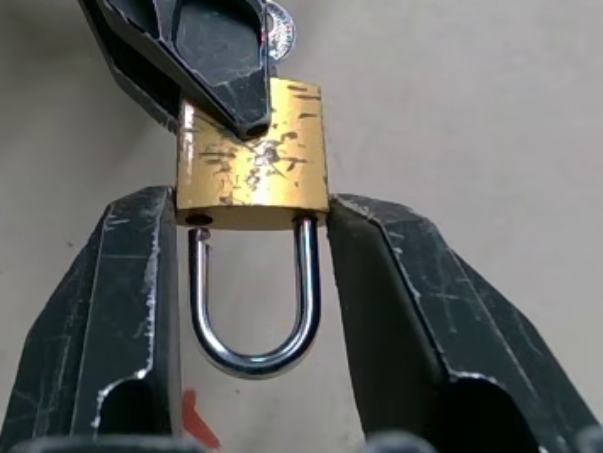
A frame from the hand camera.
Estimate the distance between the camera and the brass padlock at pixel (255, 165). Round it. Use a full sentence.
Answer: The scene depth at the brass padlock at pixel (255, 165) is 10 cm.
which is deeper the surface at (459, 162) or the surface at (542, 389)
Use a full sentence.
Answer: As for the surface at (459, 162) and the surface at (542, 389), the farther away is the surface at (459, 162).
Tell me whether the surface at (529, 399) is closer to the camera than the surface at (591, 260).
Answer: yes
Is the surface at (281, 177) or the surface at (542, 257) the nearer one? Use a full sentence.
Answer: Of the surface at (542, 257) and the surface at (281, 177), the one nearer the lens is the surface at (281, 177).
Estimate the camera's range to the surface at (529, 199). Round it. Use a full sentence.
Answer: The camera sees the surface at (529, 199) at a depth of 24 cm.
